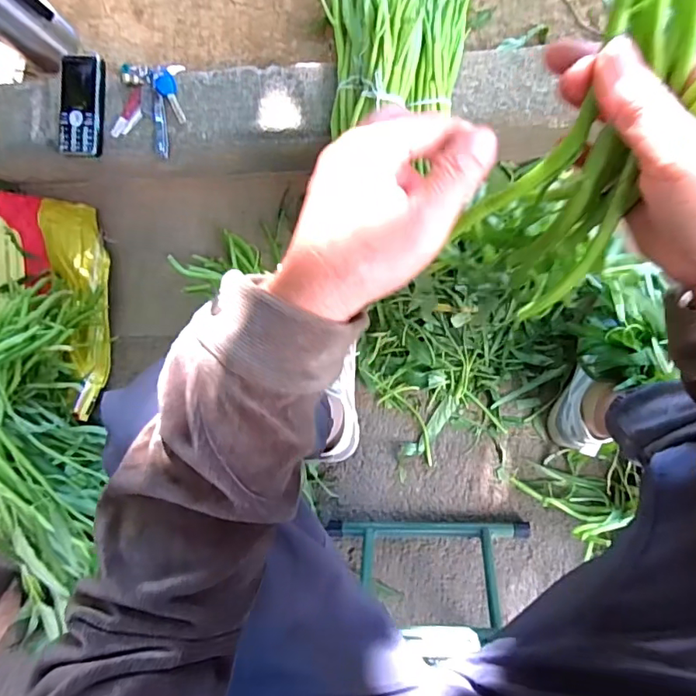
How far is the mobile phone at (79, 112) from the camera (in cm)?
64.2
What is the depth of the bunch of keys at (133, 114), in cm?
63.7
